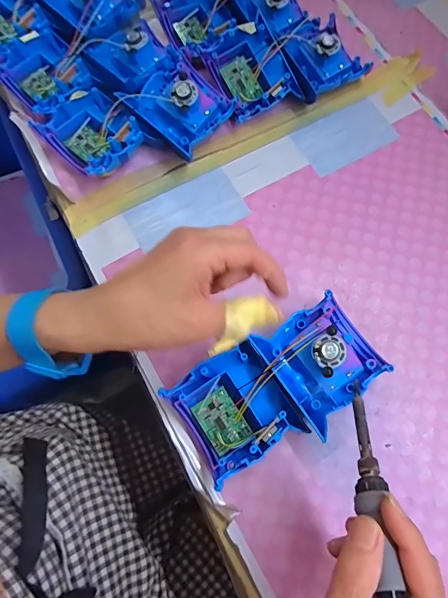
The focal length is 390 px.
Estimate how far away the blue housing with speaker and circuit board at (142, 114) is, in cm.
38.5
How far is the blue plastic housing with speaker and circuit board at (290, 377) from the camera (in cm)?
30.6
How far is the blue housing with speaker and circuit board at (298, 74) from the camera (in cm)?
41.3
